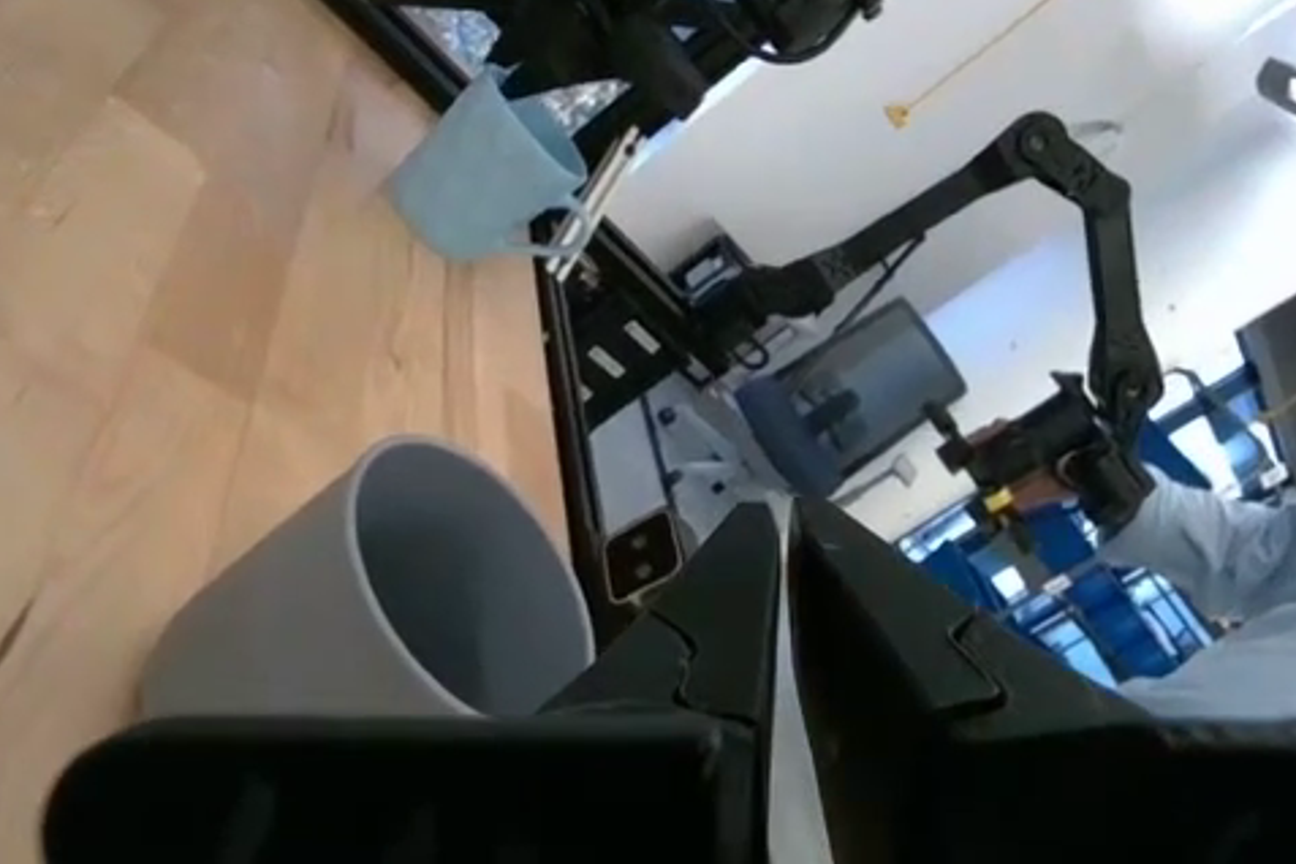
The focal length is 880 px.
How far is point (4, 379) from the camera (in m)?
0.252
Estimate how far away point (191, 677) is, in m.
0.211
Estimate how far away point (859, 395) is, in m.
2.930
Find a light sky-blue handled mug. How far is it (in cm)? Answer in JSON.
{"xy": [493, 169], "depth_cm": 52.4}
